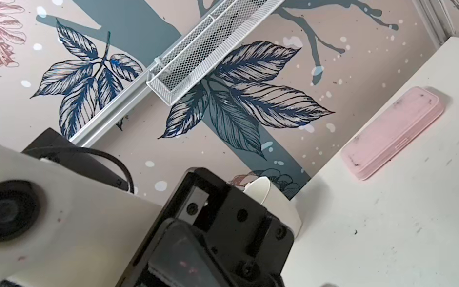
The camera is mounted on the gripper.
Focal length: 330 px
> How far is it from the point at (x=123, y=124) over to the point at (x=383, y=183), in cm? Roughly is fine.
50 centimeters
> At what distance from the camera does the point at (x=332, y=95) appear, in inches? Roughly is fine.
29 inches
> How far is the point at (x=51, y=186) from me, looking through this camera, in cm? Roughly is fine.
13 centimeters
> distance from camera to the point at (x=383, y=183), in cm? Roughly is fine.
54 centimeters
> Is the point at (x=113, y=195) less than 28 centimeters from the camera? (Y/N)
Y
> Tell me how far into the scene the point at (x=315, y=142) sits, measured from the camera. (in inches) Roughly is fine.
30 inches
